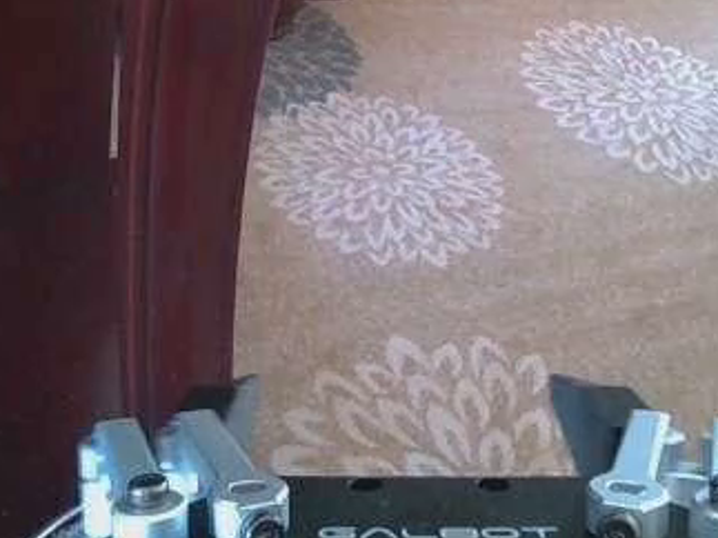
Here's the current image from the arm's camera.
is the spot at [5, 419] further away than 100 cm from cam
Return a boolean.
False

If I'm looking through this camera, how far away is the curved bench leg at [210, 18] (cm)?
40.2 cm.

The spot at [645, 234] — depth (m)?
1.151 m.

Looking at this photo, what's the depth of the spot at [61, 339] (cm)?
74.7 cm.

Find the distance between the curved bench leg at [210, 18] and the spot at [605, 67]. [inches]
46.2 in.

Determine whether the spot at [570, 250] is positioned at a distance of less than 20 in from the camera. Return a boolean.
False

